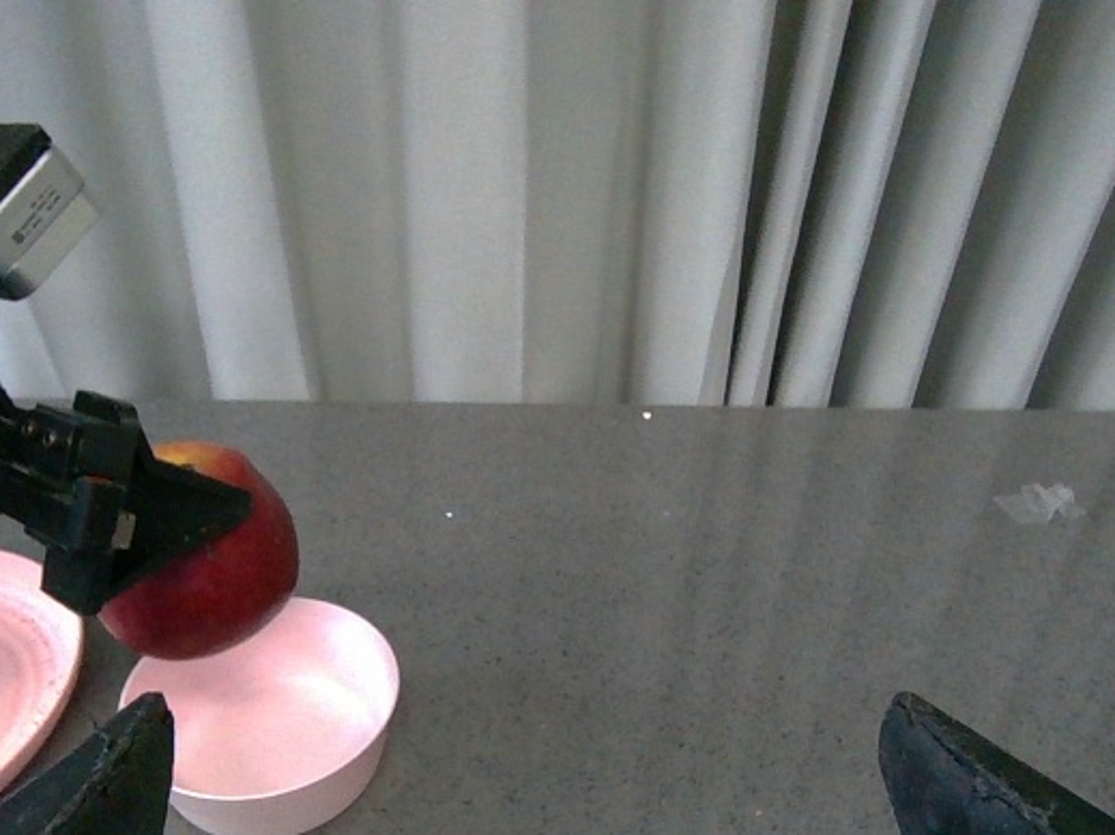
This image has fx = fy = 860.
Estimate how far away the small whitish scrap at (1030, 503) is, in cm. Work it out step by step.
Physical size ≈ 5.6 cm
Edge pixels: (997, 503), (1077, 503)
Size in the image = 1077 - 997 = 80 px
Distance from the camera = focal length * physical size / size in the image = 860 * 5.6 / 80 = 60.2 cm
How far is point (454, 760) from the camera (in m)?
0.40
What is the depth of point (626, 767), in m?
0.40
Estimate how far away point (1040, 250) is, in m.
0.63
